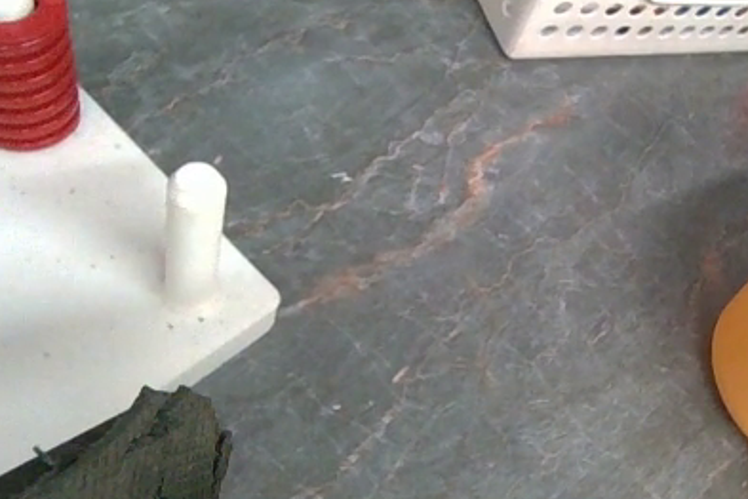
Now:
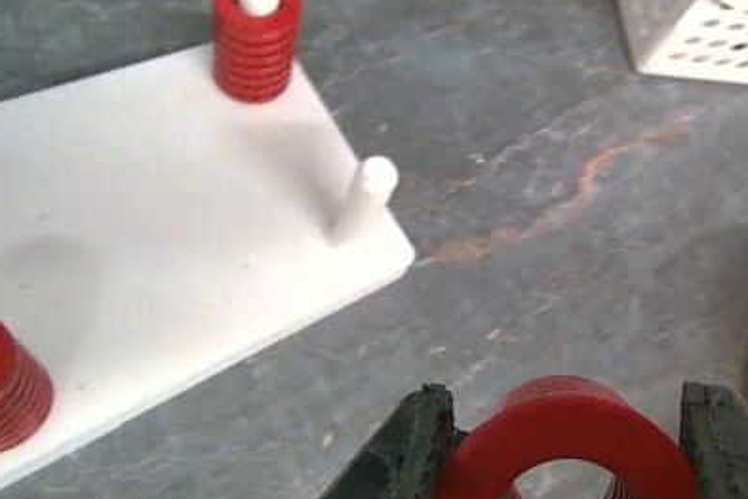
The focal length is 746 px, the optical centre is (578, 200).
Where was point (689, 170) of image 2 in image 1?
[589, 152]
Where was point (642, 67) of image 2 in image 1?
[513, 52]
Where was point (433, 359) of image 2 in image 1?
[328, 421]
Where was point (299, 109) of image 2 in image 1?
[99, 149]
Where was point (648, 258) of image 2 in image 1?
[564, 253]
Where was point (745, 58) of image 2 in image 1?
[621, 22]
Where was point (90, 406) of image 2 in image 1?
out of view
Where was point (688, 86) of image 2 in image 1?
[567, 66]
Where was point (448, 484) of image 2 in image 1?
on the gripper
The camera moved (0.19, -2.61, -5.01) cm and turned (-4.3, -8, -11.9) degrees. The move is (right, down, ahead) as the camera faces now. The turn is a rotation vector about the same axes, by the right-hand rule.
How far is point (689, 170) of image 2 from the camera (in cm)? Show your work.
In image 1: (589, 152)
Lens distortion: small
With the camera's turn undone = (589, 152) rotated by (4.3, 8, 11.9) degrees = (710, 109)
Disparity in y = 109 − 170 = -61 px
Pixels from centre = 109 − 200 = -91 px
Depth = (focal length × move down − pixels from centre × move ahead) / disparity = (746 × (-2.61) − (-91) × (-5.01)) / (-61) = (-1947.06 − 455.91) / (-61) = -2402.97 / (-61) = 39.4 cm
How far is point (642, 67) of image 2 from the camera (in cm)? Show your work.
In image 1: (513, 52)
Lens distortion: small
With the camera's turn undone = (513, 52) rotated by (4.3, 8, 11.9) degrees = (655, -7)
Disparity in y = -7 − 67 = -74 px
Pixels from centre = -7 − 200 = -207 px
Depth = (focal length × move down − pixels from centre × move ahead) / disparity = (746 × (-2.61) − (-207) × (-5.01)) / (-74) = (-1947.06 − 1037.07) / (-74) = -2984.13 / (-74) = 40.3 cm
